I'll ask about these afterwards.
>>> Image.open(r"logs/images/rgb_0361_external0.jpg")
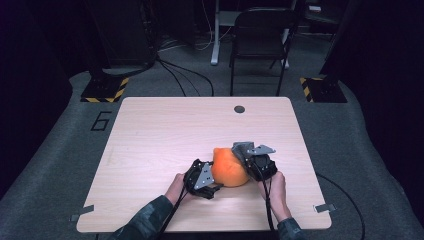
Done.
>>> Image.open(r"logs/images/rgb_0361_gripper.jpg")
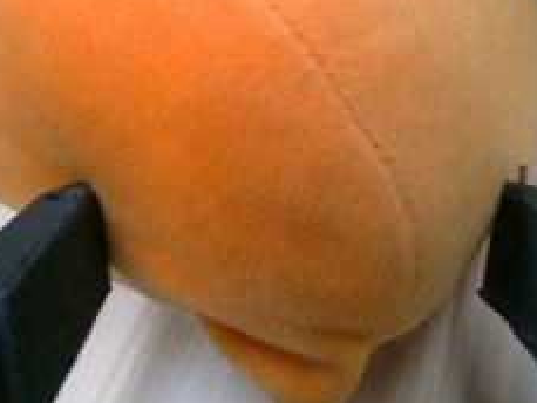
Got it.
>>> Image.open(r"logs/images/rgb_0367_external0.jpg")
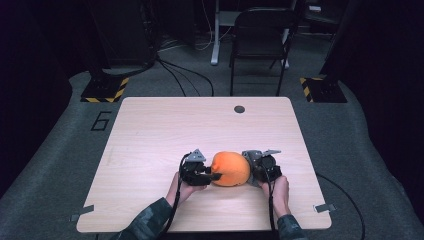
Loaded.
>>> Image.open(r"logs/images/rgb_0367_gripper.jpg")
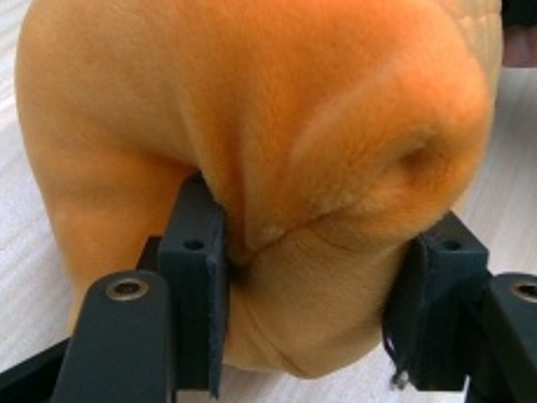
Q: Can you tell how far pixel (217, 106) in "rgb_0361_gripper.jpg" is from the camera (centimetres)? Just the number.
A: 6.9
